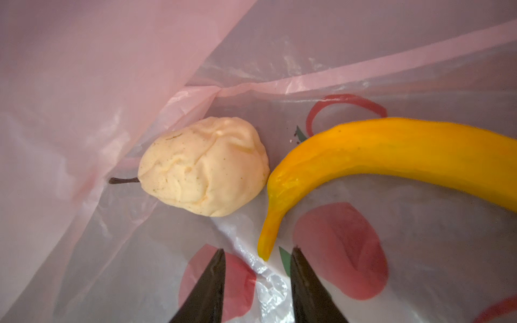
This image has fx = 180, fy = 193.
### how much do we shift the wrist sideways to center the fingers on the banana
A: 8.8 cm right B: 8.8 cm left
A: 8.8 cm right

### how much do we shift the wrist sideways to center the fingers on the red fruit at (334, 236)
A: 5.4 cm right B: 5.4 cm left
A: 5.4 cm right

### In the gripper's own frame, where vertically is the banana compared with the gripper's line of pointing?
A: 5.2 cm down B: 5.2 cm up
B: 5.2 cm up

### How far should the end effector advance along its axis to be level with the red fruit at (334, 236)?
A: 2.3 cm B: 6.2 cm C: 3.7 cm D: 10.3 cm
A: 2.3 cm

